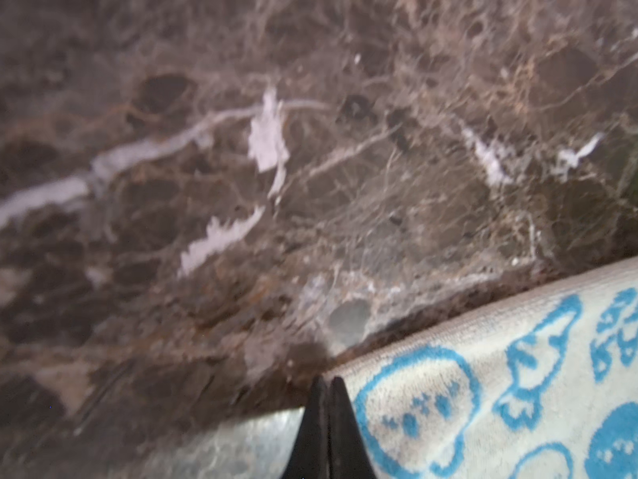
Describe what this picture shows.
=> A white cloth with blue printed drawings lies on a brown, veined stone-look surface, with the dark tip of a gripper at the bottom edge.
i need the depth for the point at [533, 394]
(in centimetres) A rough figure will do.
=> 12
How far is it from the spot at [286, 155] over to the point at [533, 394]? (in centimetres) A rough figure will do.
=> 15
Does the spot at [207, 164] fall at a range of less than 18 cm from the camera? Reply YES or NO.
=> YES.
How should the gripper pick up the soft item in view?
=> Pinch a fold or edge of the fabric gently and lift it slowly.
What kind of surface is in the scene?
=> It is a dark brown, marble-like surface with pale veins.
